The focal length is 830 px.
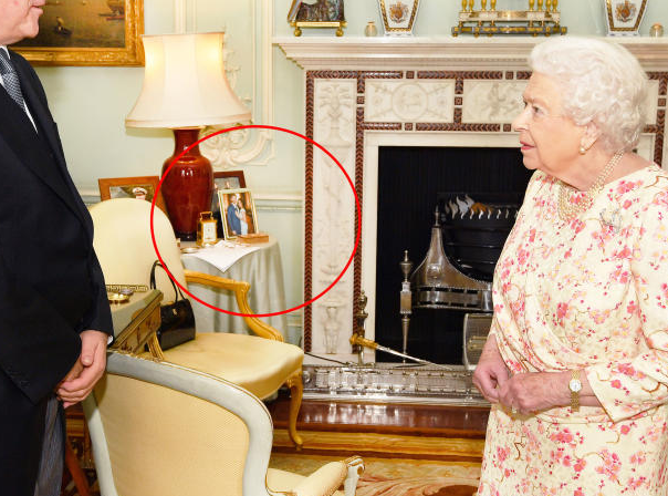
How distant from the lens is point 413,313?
4478 mm

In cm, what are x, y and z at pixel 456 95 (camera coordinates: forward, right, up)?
(397, 58, 73)

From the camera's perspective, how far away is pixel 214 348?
3033 millimetres

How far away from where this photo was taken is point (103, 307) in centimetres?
168

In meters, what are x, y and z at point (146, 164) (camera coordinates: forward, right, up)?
(4.25, -0.97, 0.43)

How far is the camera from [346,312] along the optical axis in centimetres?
417

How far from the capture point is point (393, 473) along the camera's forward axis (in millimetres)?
3079

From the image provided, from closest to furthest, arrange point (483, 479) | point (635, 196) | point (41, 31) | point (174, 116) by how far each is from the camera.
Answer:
point (635, 196)
point (483, 479)
point (174, 116)
point (41, 31)

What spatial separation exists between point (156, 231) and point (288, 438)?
993 millimetres

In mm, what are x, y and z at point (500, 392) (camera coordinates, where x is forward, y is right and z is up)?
(1630, 320, -278)

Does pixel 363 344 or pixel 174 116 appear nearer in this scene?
pixel 174 116

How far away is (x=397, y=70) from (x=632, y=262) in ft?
8.75

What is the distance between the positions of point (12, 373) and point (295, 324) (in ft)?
9.71

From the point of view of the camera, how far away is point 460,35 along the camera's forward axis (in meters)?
3.98

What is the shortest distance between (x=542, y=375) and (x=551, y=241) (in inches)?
9.8

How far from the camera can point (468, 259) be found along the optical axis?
433 centimetres

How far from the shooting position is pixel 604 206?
1.49 meters

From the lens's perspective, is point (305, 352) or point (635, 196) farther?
point (305, 352)

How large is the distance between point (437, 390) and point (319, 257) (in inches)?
33.9

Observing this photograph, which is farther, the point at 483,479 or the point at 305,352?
the point at 305,352

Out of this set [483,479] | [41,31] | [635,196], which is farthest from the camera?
[41,31]

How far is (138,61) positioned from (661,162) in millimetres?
2579

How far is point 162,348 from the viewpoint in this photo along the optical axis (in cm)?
291
